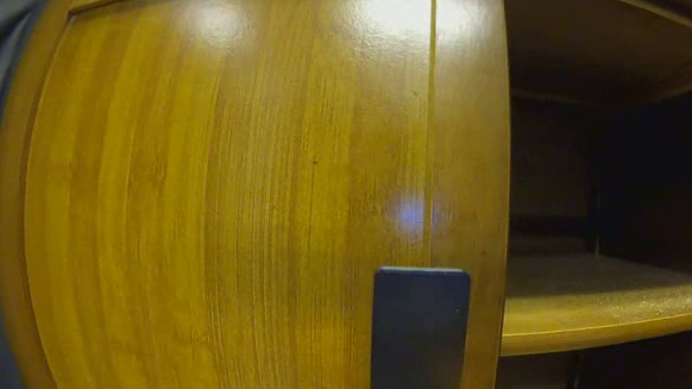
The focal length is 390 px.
(1) Please determine how far apart the surface at 371,113 and the surface at 396,380 are.
Solution: My estimate is 11.4 cm.
(2) Measure the straight-line distance from the surface at 410,237 to the surface at 339,246.
Solution: Roughly 2.9 cm in a straight line.
(3) At what distance from the camera does the surface at 396,380 appear?
Solution: The camera is 10.7 cm from the surface at 396,380.
(4) the surface at 660,81 or the surface at 410,237 nearer to camera
Solution: The surface at 410,237 is closest.
